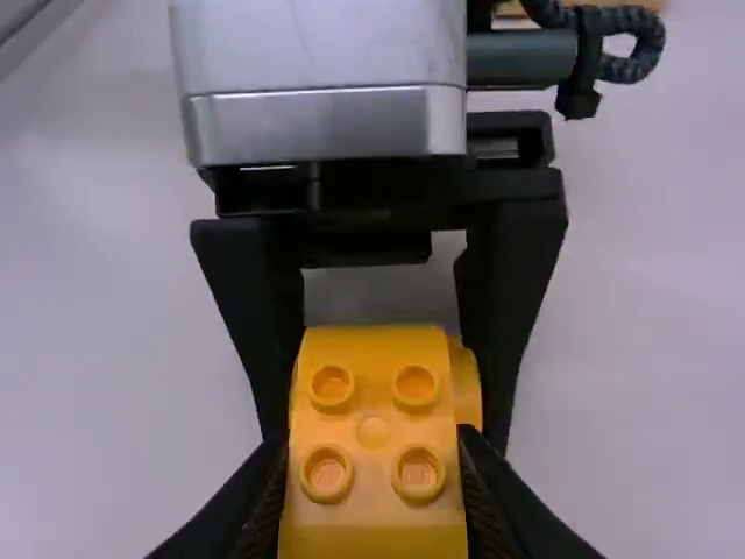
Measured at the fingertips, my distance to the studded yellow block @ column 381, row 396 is 1.2 centimetres.
